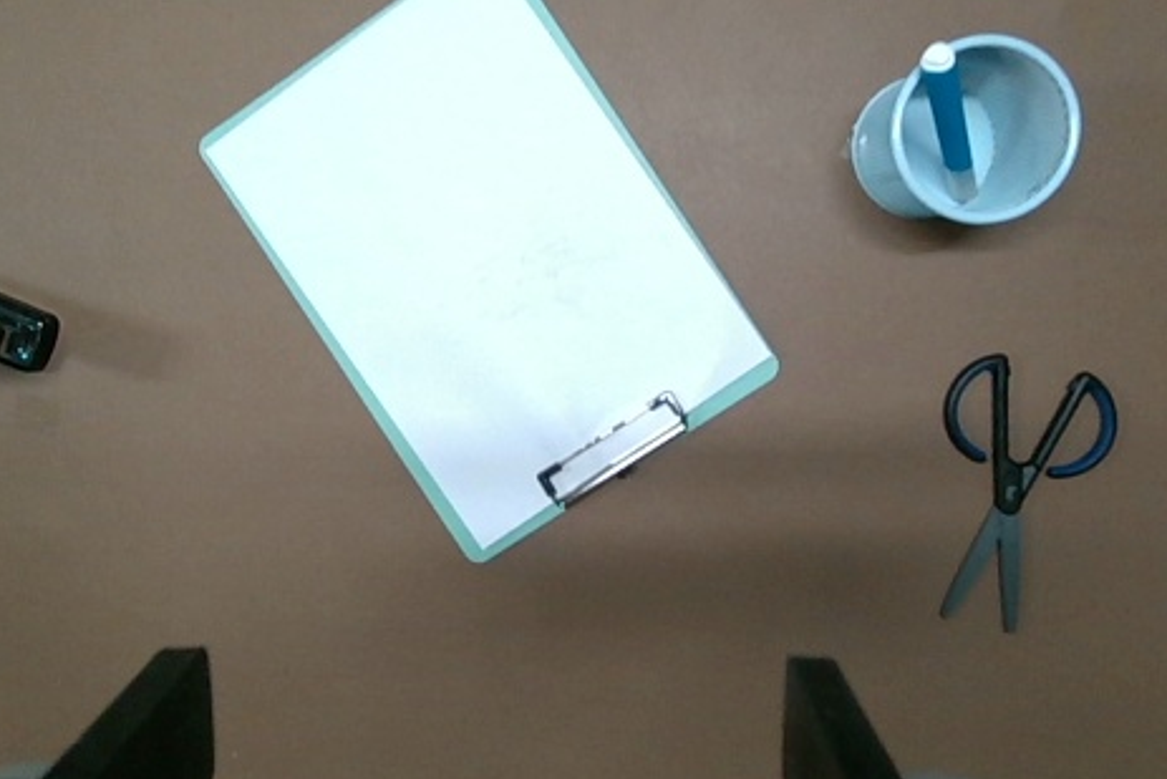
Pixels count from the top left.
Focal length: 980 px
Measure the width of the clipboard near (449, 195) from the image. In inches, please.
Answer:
8.7 in
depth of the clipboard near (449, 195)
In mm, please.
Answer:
583 mm
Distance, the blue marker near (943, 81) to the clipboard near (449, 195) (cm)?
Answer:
28.1 cm
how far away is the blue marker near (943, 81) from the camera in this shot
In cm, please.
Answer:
45.6 cm
